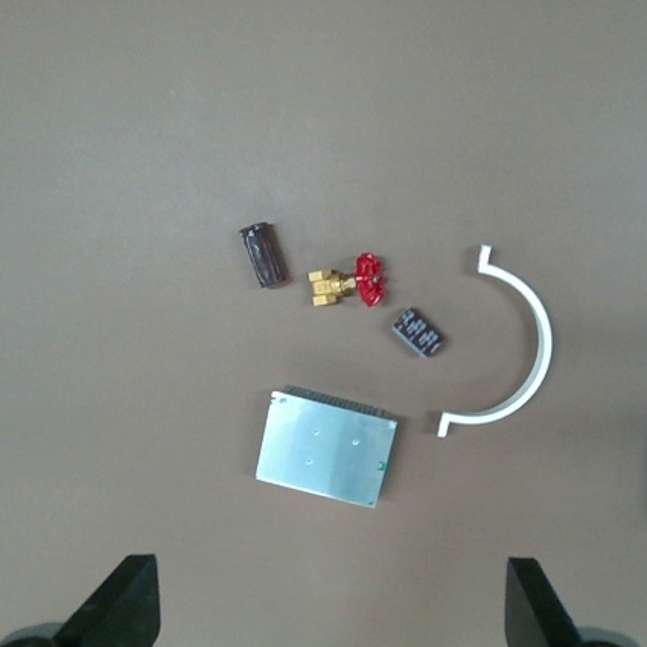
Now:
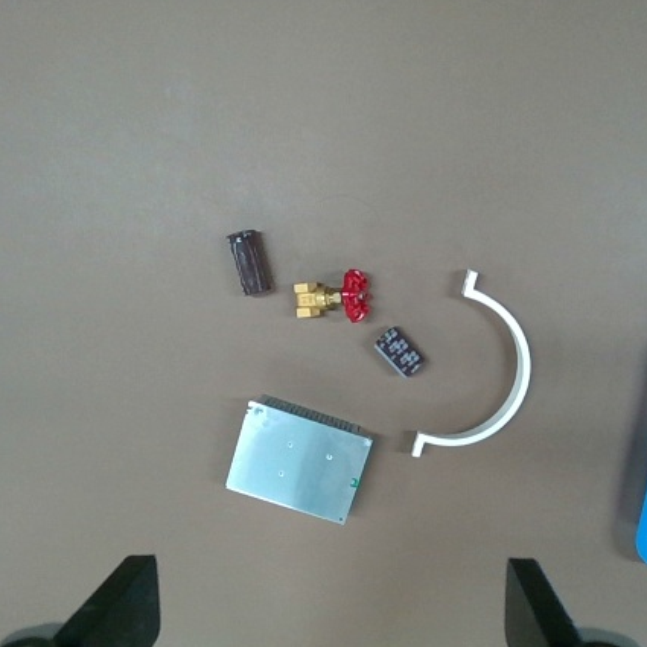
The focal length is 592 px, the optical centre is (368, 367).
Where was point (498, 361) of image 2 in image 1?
[519, 334]
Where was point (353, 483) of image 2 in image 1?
[381, 466]
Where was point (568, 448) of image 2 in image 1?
[597, 418]
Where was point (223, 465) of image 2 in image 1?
[251, 456]
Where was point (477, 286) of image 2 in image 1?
[491, 261]
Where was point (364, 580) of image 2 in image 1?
[399, 563]
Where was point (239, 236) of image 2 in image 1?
[251, 230]
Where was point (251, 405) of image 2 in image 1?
[275, 396]
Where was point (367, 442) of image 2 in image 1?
[392, 425]
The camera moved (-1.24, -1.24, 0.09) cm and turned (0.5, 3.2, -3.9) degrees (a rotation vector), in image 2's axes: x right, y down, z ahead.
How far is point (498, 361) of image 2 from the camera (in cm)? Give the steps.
Match in image 1: (519, 334)
Lens distortion: small
With the camera's turn undone = (519, 334) rotated by (-0.5, -3.2, 3.9) degrees = (486, 349)
Disparity in x = 486 - 498 = -12 px
Pixels from centre = 486 - 368 = 118 px
Depth = (focal length * move right - pixels from centre * move ahead) / disparity = (592 * (-1.24) - 118 * 0.09) / (-12) = (-734.08 - 10.62) / (-12) = -744.7 / (-12) = 62.1 cm
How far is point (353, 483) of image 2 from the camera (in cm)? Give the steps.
Match in image 1: (381, 466)
Lens distortion: small
With the camera's turn undone = (381, 466) rotated by (-0.5, -3.2, 3.9) degrees = (341, 471)
Disparity in x = 341 - 353 = -12 px
Pixels from centre = 341 - 368 = -27 px
Depth = (focal length * move right - pixels from centre * move ahead) / disparity = (592 * (-1.24) - (-27) * 0.09) / (-12) = (-734.08 - (-2.43)) / (-12) = -731.65 / (-12) = 61.0 cm
